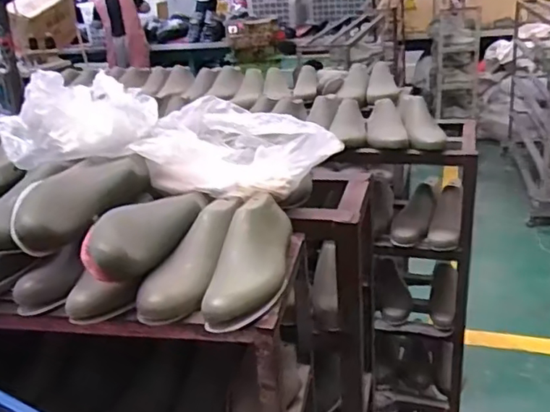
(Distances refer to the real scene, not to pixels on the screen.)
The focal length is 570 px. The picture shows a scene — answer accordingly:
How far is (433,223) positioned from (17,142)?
2.842ft

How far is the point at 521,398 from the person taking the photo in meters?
1.911

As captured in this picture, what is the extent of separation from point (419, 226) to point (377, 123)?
0.256 m

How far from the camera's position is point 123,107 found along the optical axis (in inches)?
34.47

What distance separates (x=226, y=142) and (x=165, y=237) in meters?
0.307

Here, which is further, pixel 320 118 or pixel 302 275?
pixel 320 118

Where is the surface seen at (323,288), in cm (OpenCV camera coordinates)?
(9.1, 15.7, 108.8)

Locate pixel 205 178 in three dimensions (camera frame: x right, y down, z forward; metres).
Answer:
(-0.108, -0.042, 0.890)

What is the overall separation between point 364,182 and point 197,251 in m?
0.382

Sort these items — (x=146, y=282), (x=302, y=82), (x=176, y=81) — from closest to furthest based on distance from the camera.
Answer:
(x=146, y=282) → (x=302, y=82) → (x=176, y=81)

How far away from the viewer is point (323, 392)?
3.539ft

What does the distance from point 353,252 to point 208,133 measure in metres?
0.321

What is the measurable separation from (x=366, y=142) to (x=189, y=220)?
0.562 meters

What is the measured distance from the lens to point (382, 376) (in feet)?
5.015

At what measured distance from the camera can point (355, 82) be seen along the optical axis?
5.465 ft

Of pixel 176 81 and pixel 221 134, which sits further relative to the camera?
pixel 176 81

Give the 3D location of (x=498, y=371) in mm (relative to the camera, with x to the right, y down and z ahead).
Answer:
(867, 645, 2230)

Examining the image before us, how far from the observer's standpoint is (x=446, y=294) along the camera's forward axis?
1.367 metres

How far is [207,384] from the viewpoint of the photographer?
87.4cm

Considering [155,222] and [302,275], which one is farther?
[302,275]

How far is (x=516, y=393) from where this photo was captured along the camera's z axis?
6.333ft

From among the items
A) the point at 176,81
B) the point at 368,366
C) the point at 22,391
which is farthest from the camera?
the point at 176,81

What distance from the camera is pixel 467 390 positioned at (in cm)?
196.8
